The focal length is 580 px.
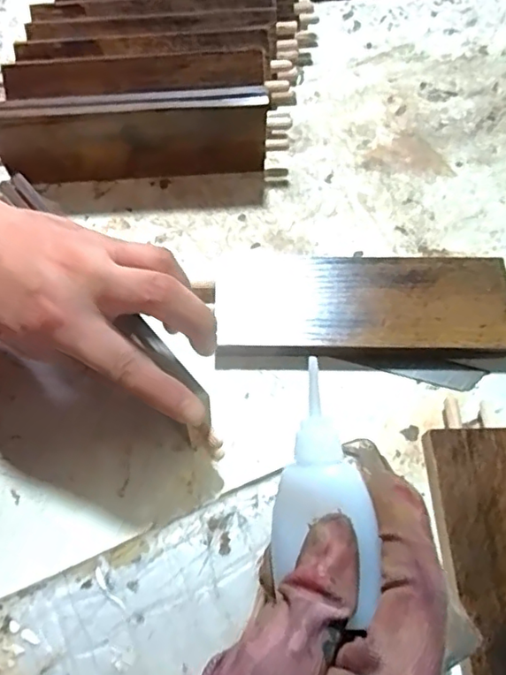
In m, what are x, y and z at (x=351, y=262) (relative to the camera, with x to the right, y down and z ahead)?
(0.064, -0.049, 0.384)

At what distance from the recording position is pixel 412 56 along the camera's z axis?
19.24 inches

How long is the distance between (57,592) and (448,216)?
0.34 meters

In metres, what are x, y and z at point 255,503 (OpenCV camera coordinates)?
(0.001, 0.075, 0.265)

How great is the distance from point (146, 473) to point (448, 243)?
254 mm

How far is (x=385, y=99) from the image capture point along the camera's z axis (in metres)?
0.47

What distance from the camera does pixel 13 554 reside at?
314mm

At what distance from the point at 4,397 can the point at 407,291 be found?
0.843 ft

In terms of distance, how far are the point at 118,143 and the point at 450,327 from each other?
0.25 meters

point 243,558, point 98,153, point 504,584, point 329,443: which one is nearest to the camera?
point 329,443

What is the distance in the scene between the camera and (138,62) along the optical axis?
1.326 ft

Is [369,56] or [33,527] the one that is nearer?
[33,527]

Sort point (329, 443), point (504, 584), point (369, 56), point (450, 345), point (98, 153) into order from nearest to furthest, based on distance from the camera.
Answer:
1. point (329, 443)
2. point (504, 584)
3. point (450, 345)
4. point (98, 153)
5. point (369, 56)

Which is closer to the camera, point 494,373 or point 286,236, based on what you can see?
point 494,373

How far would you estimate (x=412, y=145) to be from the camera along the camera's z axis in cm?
44.7

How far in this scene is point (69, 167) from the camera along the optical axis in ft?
1.35

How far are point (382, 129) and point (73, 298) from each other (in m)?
0.30

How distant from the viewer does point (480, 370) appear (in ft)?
1.20

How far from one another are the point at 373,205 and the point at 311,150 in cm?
6.6

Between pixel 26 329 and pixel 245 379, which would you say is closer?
pixel 26 329

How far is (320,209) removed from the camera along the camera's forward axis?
421 millimetres

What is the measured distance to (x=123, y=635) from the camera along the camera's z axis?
0.24m

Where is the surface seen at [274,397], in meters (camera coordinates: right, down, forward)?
(0.013, 0.036, 0.358)
